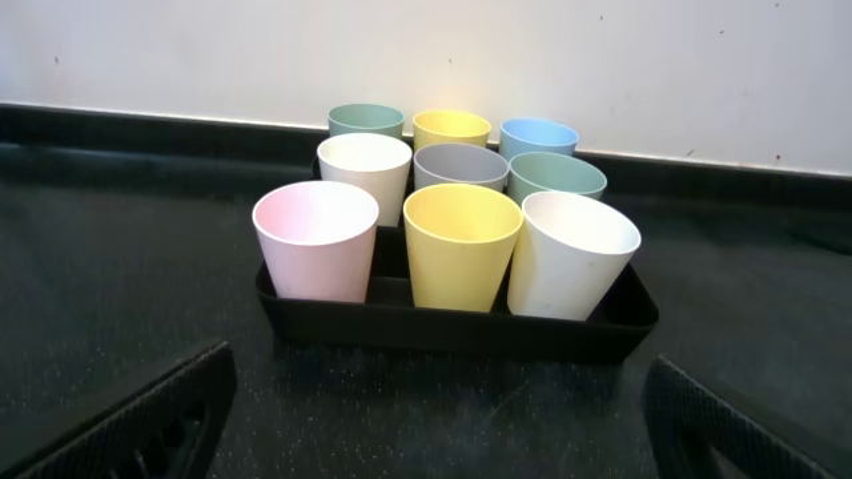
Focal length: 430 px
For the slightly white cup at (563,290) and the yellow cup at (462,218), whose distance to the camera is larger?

That's the yellow cup.

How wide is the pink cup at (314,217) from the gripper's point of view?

That'd be about 6.7 centimeters.

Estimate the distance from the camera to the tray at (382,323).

About 27.9 centimeters.

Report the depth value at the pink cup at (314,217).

It's about 30.2 centimeters away.

